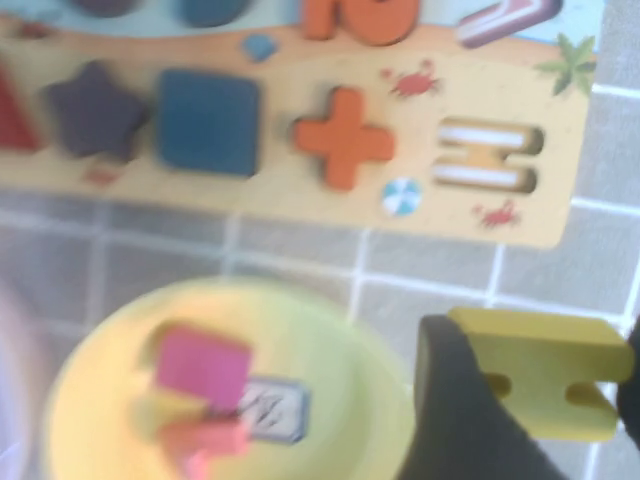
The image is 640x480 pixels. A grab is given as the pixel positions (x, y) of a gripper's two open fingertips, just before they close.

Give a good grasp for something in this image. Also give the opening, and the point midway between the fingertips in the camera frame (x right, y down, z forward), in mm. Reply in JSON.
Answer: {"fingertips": [[295, 186], [384, 77]], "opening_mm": 48, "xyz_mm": [9, -39, 209]}

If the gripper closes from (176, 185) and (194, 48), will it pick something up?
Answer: Yes

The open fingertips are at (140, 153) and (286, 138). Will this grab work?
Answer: No

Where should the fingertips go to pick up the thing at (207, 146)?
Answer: [[208, 198], [210, 40]]

